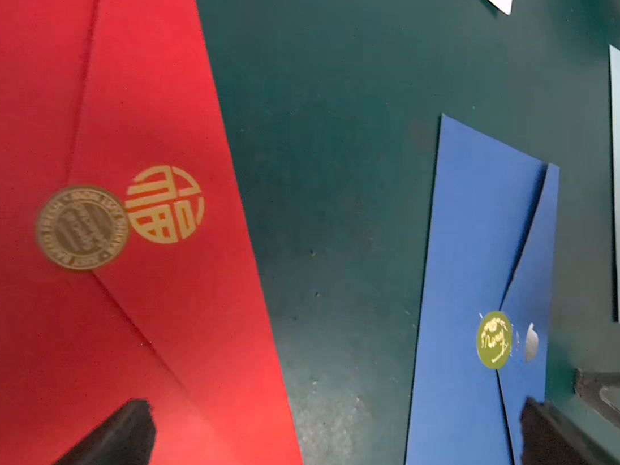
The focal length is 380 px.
Prompt: Moving the round gold seal at column 82, row 228 toward the gold sticker at column 494, row 331: up or down, as seen in the picture?
(1) down (2) up
Response: 1

Prompt: Compared to the gold sticker at column 494, row 331, which way vertically is the envelope at column 7, row 74 in the image, down or up?
(1) up (2) down
Response: 1

Prompt: Compared to the envelope at column 7, row 74, is the gold sticker at column 494, row 331 more to the left or to the right in this photo?
(1) left (2) right
Response: 2

Prompt: For a robot that picked up the gold sticker at column 494, row 331, which way would it carry it to reach the round gold seal at column 82, row 228, left or right in the frame?
(1) right (2) left
Response: 2

